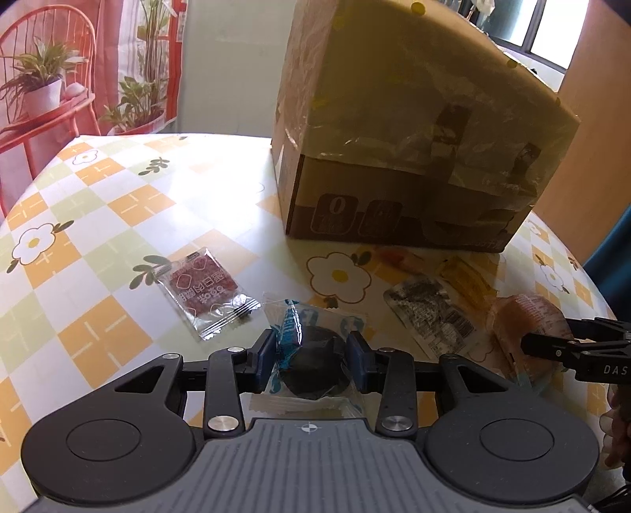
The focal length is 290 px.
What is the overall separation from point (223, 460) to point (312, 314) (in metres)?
0.096

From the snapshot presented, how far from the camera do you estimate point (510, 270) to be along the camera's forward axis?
0.336 meters

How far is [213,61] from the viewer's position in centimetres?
120.1

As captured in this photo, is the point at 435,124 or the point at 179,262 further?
the point at 179,262

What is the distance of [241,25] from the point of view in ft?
3.589

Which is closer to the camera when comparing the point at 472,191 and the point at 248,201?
the point at 472,191

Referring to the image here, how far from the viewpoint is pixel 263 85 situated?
4.511 feet

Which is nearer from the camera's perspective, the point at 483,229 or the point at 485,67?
the point at 485,67

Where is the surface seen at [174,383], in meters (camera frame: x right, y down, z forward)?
(-0.041, 0.036, 0.075)

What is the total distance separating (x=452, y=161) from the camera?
21.8cm

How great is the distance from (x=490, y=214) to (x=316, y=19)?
25.3cm

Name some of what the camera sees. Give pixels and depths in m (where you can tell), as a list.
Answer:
- red square sachet (205, 292): 0.215 m
- flowered tablecloth (99, 221): 0.234 m
- clear packet (316, 367)

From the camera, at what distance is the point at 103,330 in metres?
0.169

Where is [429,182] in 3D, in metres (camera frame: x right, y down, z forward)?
(0.099, -0.069, 0.231)

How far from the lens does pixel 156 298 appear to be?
0.200m

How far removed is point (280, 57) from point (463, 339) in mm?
1581

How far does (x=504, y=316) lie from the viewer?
22.1 centimetres
